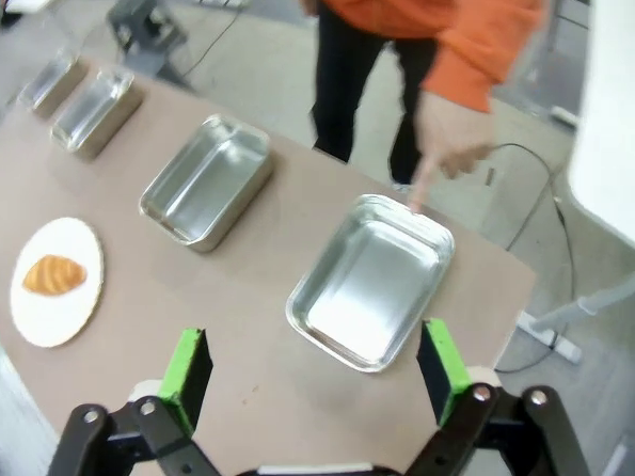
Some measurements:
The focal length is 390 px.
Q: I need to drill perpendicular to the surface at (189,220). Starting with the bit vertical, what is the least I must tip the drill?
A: about 1 degree
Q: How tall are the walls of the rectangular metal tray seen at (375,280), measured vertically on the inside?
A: about 0.06 m
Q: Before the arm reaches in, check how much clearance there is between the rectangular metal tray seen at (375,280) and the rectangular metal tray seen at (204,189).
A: about 0.13 m
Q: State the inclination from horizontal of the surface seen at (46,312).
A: about 7 degrees
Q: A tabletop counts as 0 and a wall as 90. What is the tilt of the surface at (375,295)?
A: about 1 degree
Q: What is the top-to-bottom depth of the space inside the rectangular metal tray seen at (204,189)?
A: about 0.05 m
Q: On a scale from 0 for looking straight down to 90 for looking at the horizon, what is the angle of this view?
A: about 24 degrees
